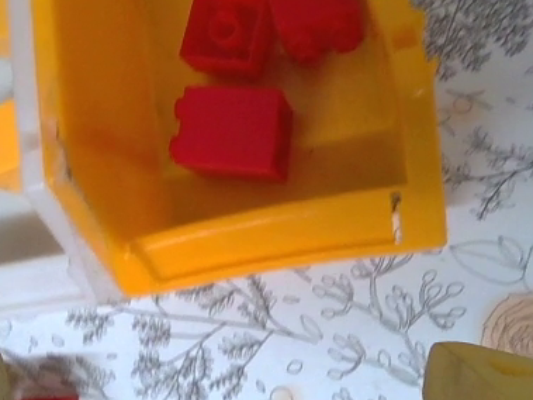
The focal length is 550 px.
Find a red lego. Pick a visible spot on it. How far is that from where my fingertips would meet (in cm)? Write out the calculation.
Where the fingertips would meet: pixel (216, 371), depth ~ 9.3 cm
Red lego: pixel (235, 127), depth ~ 20.7 cm
Ahead = object depth - fingertip depth = 20.7 - 9.3 = 11.4 cm
Right of the fingertips ~ 0.9 cm
Down from the fingertips ~ -4.8 cm
Straight-line distance = sqrt(ahead**2 + right**2 + down**2) = sqrt(11.4**2 + 0.9**2 + (-4.8)**2) = 12.4 cm
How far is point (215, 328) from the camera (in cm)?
23.3
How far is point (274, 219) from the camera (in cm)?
18.7
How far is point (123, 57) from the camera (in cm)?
23.6
